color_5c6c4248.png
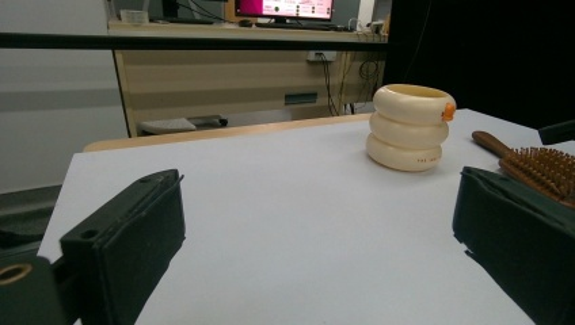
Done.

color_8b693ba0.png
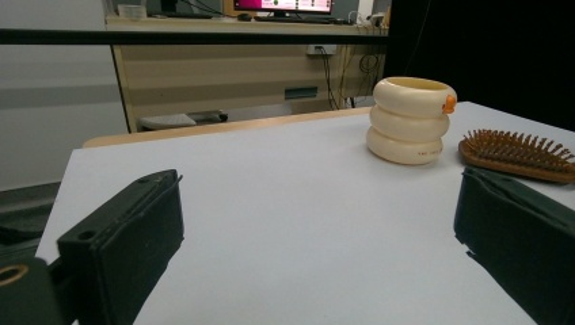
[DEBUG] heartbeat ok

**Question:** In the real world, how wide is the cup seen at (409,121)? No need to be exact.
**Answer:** 9 centimetres.

